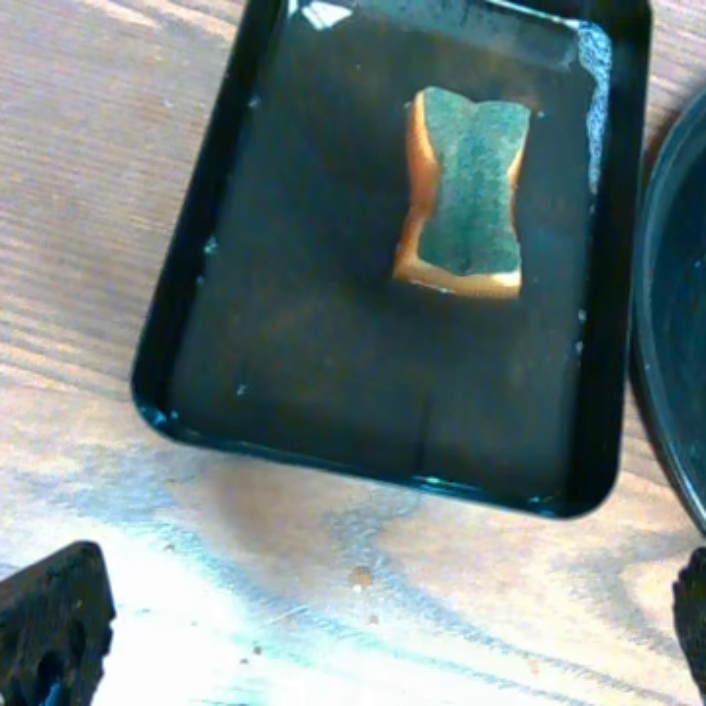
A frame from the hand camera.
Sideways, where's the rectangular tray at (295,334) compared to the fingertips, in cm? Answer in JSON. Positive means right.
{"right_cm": -4.3}
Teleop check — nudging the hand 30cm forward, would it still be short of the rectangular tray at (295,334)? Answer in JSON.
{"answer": false}
